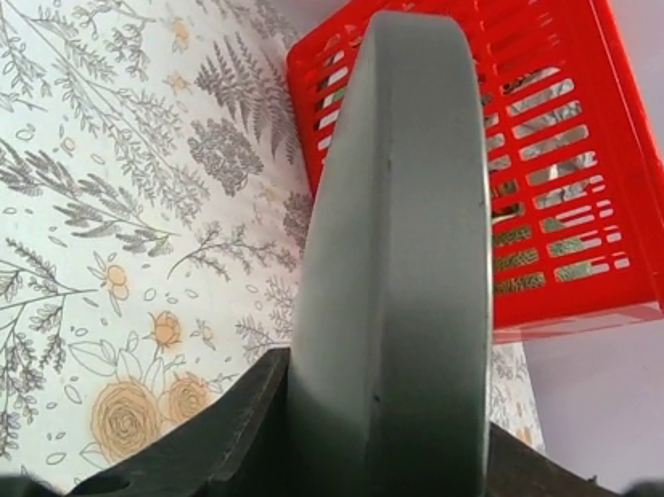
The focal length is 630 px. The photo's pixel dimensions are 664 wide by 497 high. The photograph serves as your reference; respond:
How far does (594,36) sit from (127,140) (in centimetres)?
27.0

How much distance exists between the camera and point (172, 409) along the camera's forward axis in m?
0.313

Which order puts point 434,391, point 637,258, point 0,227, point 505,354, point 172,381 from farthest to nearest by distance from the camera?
1. point 505,354
2. point 637,258
3. point 172,381
4. point 0,227
5. point 434,391

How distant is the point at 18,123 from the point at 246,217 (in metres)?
0.159

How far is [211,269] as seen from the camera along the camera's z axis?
37.3 cm

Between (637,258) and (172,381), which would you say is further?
(637,258)

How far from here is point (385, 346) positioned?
6.5 cm

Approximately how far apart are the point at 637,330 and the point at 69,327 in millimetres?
825

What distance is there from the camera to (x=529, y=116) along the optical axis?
1.281 ft

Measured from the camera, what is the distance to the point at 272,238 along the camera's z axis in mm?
439

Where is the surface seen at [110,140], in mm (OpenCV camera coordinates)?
(-116, -56, 338)

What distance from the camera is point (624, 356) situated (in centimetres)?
88.3

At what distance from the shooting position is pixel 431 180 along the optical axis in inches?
2.84

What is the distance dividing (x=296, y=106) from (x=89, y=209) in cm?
24.7

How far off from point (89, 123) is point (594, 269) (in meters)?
0.300

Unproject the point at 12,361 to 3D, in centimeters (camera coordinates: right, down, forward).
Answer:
(-12.7, 4.5, 25.1)

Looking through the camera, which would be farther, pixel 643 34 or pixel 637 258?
pixel 643 34

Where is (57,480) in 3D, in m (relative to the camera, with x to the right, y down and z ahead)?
(-0.110, 0.093, 0.249)

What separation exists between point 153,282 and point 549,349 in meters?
0.757

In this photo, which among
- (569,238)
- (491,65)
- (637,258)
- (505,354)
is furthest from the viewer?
(505,354)

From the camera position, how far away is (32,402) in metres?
0.252

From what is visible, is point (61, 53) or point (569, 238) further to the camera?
point (569, 238)

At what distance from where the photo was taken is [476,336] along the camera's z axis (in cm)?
6.6
